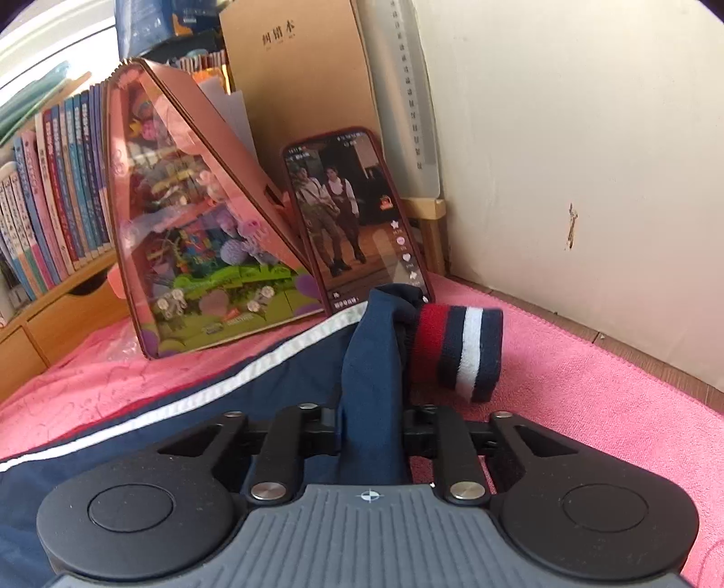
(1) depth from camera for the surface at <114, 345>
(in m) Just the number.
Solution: 0.30
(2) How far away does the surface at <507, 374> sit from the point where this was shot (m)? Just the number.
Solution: 0.18
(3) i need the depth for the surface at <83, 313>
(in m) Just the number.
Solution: 0.31
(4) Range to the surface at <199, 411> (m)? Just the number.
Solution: 0.15
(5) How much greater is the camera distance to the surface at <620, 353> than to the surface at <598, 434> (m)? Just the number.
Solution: 0.04
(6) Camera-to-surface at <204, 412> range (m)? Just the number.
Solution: 0.15
